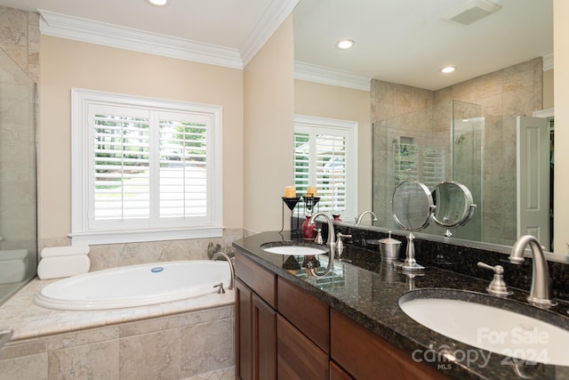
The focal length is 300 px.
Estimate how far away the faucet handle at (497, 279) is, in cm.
89.0
